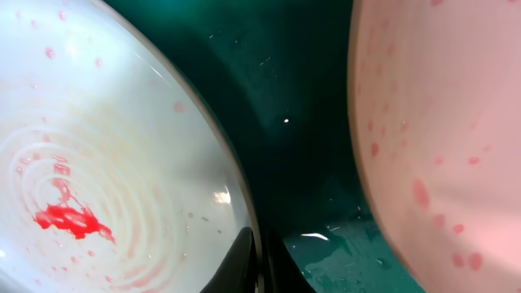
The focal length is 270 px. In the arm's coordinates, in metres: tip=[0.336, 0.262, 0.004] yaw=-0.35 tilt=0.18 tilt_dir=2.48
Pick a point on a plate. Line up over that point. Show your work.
Plate: pixel (98, 163)
Going straight down, the gripper lands at: (259, 234)
Gap right in the picture ≈ -0.063 m
Gap up in the picture ≈ 0.023 m
Picture right, in the arm's axes = (cos(yaw), sin(yaw)) = (cos(-0.35), sin(-0.35)) = (0.939, -0.343)
Picture up, in the arm's axes = (-sin(yaw), cos(yaw)) = (0.343, 0.939)
Move = gap right · picture right + gap up · picture up = -0.063 · (0.939, -0.343) + 0.023 · (0.343, 0.939) = (-0.051, 0.043) m
New position = tip + move = (0.336, 0.262) + (-0.051, 0.043) = (0.285, 0.305) m
Length of the move = √((-0.051)² + 0.043²) = 0.067 m
Lined up before the move (within 0.02 m)? 0.067 ≥ 0.02, so no
